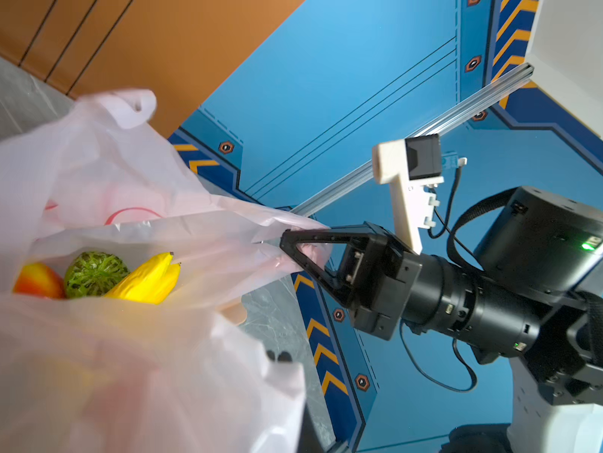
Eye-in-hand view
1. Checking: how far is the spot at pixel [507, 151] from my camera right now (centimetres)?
79 cm
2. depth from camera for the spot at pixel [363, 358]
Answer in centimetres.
82 cm
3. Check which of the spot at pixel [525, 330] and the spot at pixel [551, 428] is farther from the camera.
the spot at pixel [551, 428]
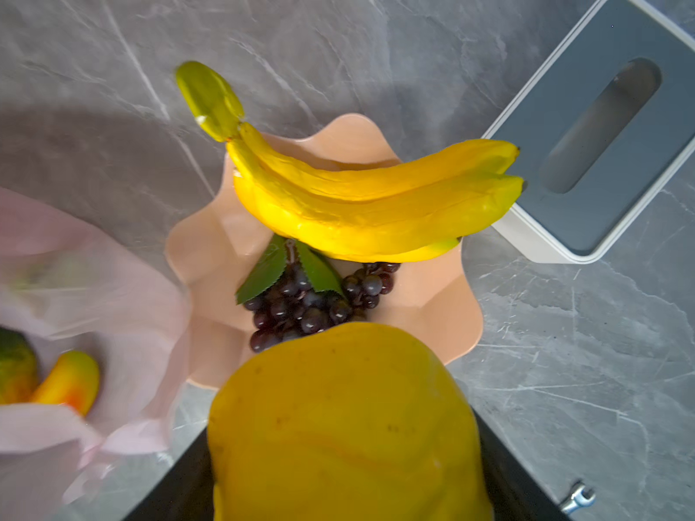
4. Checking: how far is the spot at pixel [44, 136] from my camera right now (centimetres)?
33 cm
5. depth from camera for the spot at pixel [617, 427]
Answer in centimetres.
27 cm
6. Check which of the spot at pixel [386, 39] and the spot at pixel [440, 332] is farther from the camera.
the spot at pixel [386, 39]
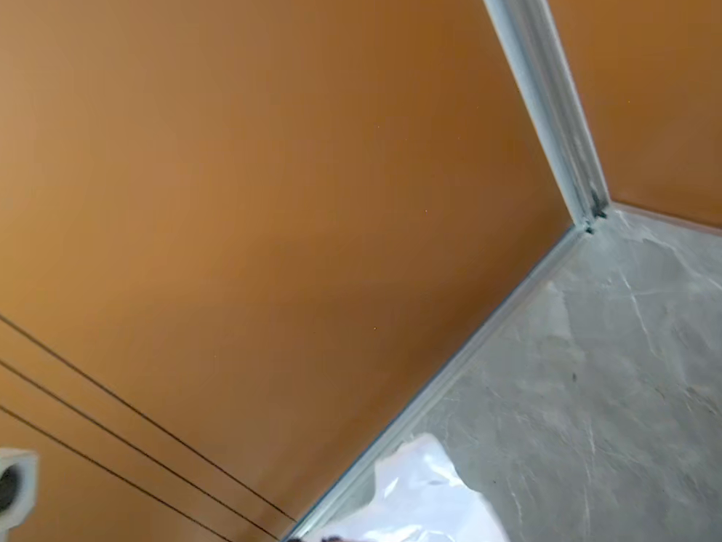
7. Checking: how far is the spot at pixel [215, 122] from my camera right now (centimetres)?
49 cm
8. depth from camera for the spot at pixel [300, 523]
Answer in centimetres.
71 cm
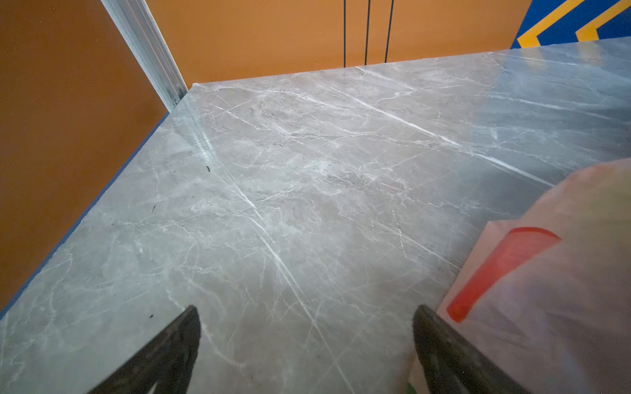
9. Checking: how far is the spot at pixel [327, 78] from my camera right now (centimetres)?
37 cm
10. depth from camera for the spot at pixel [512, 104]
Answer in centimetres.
27 cm
